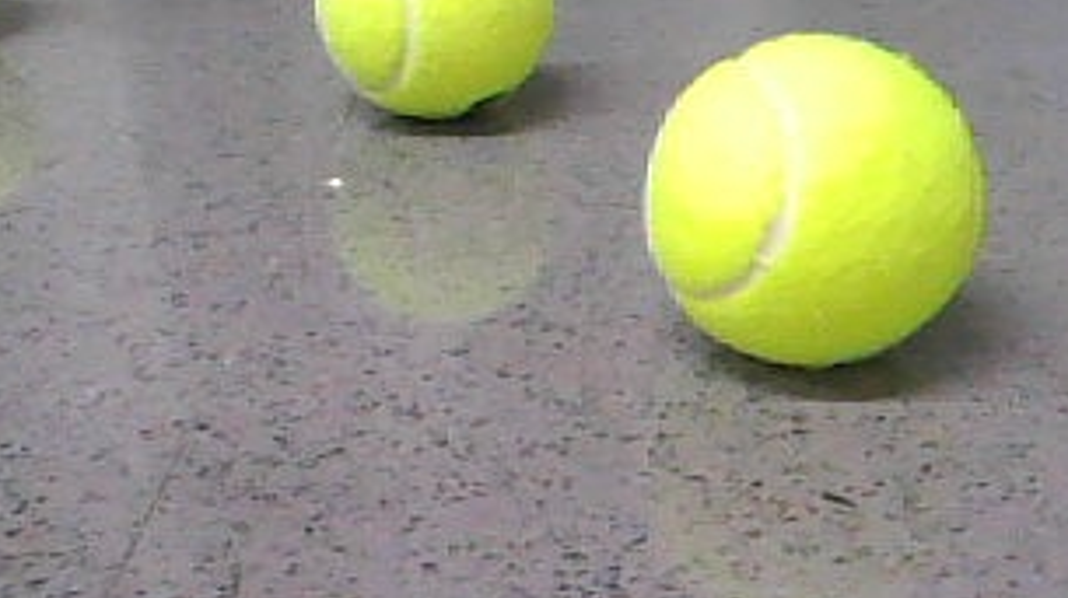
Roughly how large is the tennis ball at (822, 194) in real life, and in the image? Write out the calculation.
True span: about 6.4 cm
Edges: (662, 275), (965, 123)
Span in pixels = sqrt((965 - 662)^2 + (275 - 123)^2) = 339 px
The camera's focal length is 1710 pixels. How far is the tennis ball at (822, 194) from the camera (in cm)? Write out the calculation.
Depth = focal length * true span / span in pixels = 1710 * 6.4 / 339 = 32.3 cm
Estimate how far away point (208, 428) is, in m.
0.329
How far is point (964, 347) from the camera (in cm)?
35.0
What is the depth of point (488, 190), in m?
0.444
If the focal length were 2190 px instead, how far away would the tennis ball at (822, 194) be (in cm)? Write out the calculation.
Depth = focal length * true span / span in pixels = 2190 * 6.4 / 339 = 41.3 cm
